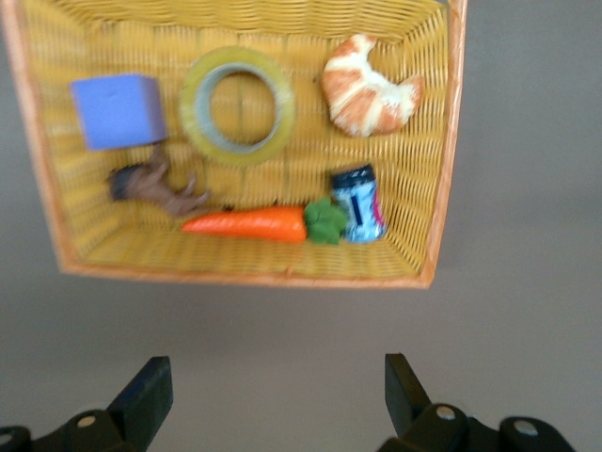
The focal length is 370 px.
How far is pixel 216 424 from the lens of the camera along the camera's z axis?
0.52m

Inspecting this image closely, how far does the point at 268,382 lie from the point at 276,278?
0.638 feet

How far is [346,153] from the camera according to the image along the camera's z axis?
408mm

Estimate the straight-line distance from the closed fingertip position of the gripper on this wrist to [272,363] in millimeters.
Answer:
348

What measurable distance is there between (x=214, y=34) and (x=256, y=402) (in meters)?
0.46

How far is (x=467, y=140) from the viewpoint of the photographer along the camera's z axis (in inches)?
15.93

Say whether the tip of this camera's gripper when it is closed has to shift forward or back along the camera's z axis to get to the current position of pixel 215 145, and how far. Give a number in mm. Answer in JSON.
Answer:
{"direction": "forward", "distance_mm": 197}

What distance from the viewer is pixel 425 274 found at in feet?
1.29

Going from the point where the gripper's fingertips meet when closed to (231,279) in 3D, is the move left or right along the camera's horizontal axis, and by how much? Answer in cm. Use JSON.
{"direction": "left", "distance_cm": 6.4}

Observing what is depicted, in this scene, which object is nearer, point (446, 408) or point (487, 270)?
point (446, 408)

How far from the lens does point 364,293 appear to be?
1.510ft

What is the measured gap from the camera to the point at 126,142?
0.34m

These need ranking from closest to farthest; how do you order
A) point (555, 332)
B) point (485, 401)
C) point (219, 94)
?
point (219, 94)
point (555, 332)
point (485, 401)

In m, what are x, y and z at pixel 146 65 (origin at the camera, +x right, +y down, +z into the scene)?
(-0.163, -0.168, 0.375)

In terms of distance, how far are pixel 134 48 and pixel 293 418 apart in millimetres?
504

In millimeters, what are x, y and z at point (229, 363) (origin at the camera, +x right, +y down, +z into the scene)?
(-98, 182, 488)

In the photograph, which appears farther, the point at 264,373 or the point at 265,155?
the point at 264,373

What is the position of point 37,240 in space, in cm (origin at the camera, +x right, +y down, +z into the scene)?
(-32.2, 1.6, 43.6)

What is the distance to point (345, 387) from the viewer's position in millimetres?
501

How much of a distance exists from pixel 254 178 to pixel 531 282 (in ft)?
1.21

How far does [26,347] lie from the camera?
0.48 metres

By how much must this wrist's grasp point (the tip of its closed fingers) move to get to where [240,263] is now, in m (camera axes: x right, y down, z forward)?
(-0.057, -0.021, 0.233)

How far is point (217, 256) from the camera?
0.40 meters

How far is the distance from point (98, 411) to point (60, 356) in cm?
47.1

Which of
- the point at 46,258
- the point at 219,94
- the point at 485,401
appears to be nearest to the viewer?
the point at 219,94

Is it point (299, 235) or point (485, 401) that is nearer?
point (299, 235)

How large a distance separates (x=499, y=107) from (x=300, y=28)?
230mm
